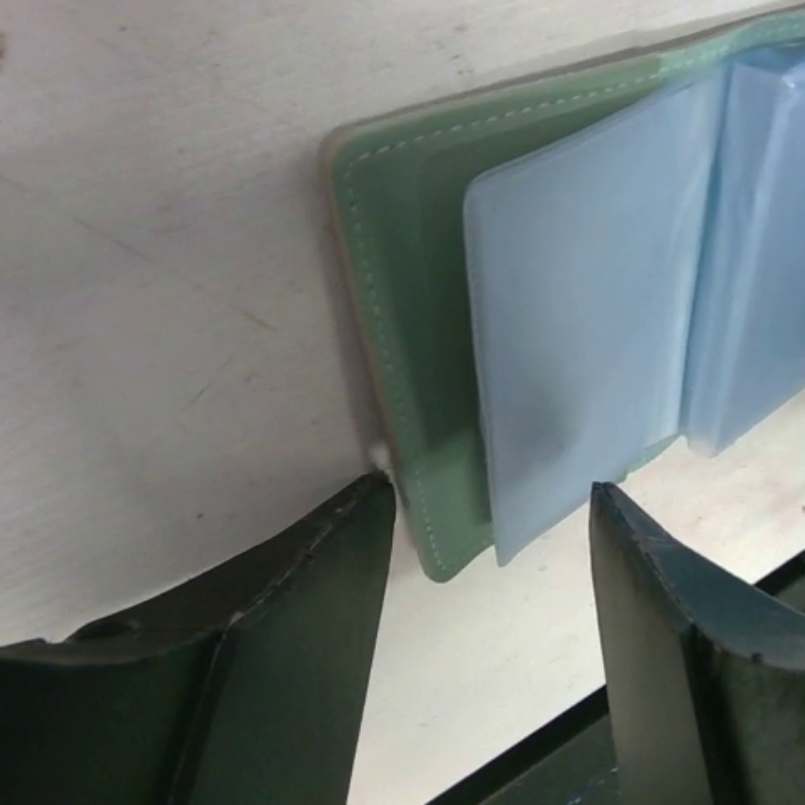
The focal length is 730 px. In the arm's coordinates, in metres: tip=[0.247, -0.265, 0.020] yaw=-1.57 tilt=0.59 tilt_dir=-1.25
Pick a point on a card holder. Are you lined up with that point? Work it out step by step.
Card holder: at (557, 302)
Where the gripper would land: (486, 494)
Error right in the picture ≈ 0.016 m
Error up in the picture ≈ 0.040 m
Picture right, in the arm's axes = (cos(yaw), sin(yaw)) = (cos(-1.57), sin(-1.57)) = (0.001, -1.000)
Picture up, in the arm's axes = (-sin(yaw), cos(yaw)) = (1.000, 0.001)
Move = error right · picture right + error up · picture up = 0.016 · (0.001, -1.000) + 0.040 · (1.000, 0.001) = (0.040, -0.016) m
Goal = tip + move = (0.247, -0.265) + (0.040, -0.016) = (0.287, -0.281) m
Length of the move = √(0.040² + (-0.016)²) = 0.043 m
Lined up (within 0.02 m)? 0.043 ≥ 0.02, so no
